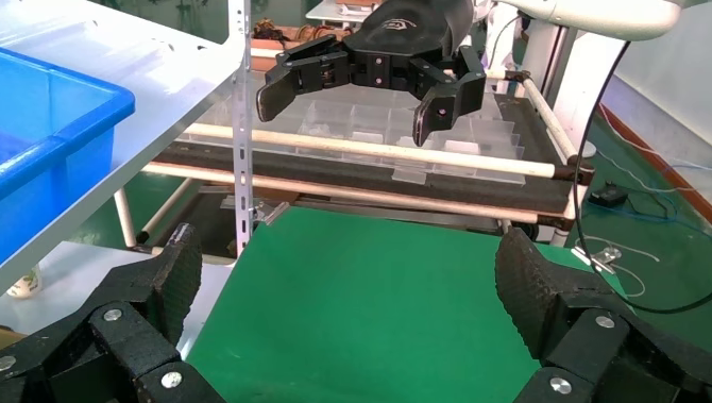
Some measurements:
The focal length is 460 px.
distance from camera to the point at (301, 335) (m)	0.55
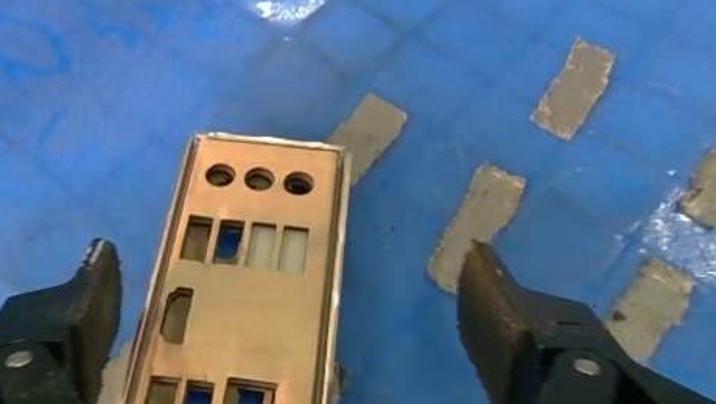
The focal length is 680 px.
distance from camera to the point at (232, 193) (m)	0.20
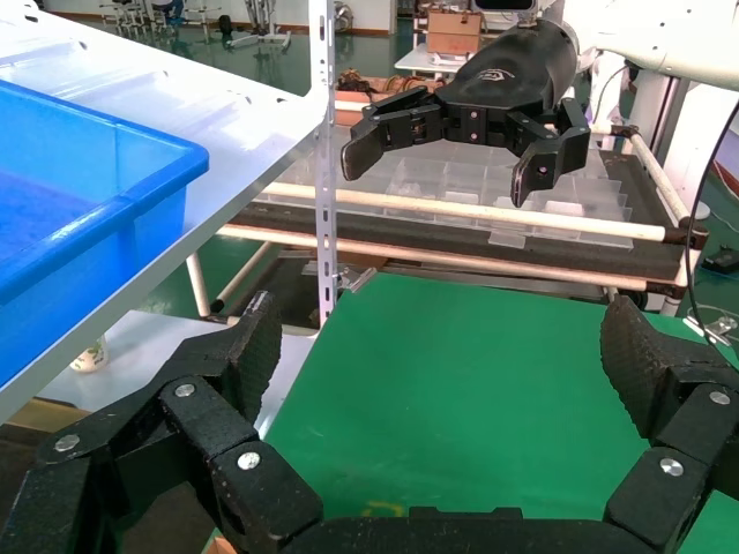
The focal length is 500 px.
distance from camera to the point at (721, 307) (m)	1.76
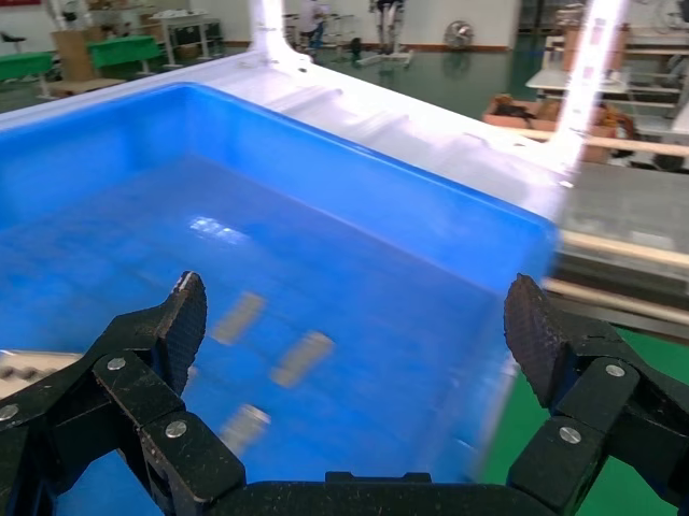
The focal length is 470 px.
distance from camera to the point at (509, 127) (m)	1.29
